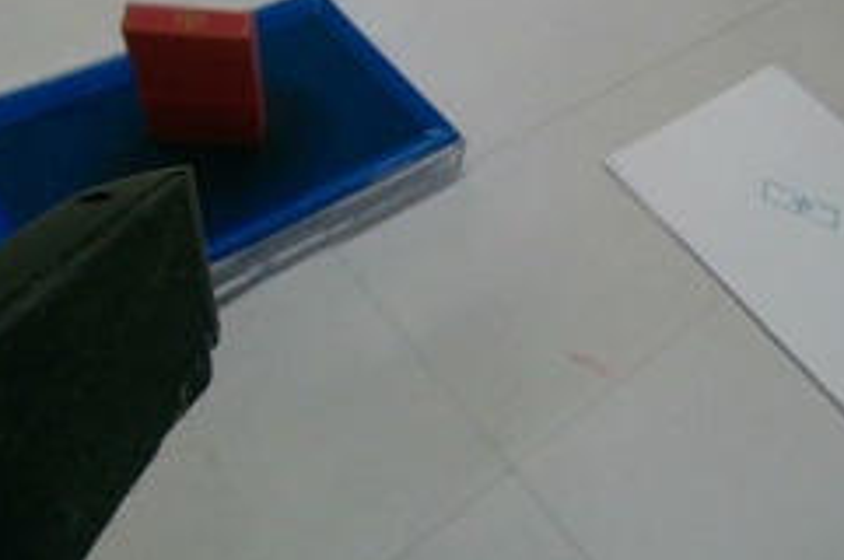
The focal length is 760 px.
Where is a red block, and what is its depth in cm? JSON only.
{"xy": [194, 47], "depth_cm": 20.3}
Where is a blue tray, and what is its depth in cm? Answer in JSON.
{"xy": [26, 148], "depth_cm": 21.8}
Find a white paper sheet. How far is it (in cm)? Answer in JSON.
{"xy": [817, 232], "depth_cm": 28.1}
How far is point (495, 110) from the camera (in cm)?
28.4
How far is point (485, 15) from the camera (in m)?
0.312
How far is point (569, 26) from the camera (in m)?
0.319
